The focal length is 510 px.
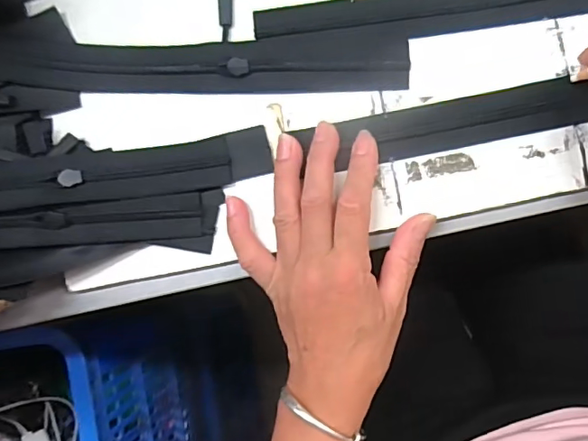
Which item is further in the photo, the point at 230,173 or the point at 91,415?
the point at 91,415

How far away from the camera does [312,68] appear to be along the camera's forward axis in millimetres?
325

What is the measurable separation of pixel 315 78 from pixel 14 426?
2.245 ft

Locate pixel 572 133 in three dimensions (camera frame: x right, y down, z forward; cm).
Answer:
(17.1, -5.4, 29.9)

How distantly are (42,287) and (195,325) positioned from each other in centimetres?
43.4

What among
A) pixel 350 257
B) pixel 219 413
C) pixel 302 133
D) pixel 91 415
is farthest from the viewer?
pixel 219 413

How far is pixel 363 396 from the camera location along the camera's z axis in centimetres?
30.0

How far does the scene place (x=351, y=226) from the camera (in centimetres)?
29.4

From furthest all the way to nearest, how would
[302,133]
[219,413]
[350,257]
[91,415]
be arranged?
[219,413] → [91,415] → [302,133] → [350,257]

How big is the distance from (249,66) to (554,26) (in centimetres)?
19.0

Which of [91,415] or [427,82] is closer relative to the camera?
[427,82]

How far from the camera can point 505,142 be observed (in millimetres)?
306

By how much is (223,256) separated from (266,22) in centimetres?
15.2

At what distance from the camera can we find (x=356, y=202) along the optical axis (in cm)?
29.8

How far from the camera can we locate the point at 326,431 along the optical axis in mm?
299

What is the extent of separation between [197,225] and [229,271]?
3.6cm

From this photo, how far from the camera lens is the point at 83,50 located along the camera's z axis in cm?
35.1

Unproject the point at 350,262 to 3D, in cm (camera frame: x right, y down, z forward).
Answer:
(3.3, 2.4, 28.9)

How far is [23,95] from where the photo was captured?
0.346m

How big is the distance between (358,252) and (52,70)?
22.9 cm

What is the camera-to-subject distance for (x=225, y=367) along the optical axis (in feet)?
2.565

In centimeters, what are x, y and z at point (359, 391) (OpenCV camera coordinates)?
(3.9, 10.2, 29.8)

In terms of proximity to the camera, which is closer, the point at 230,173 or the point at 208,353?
the point at 230,173
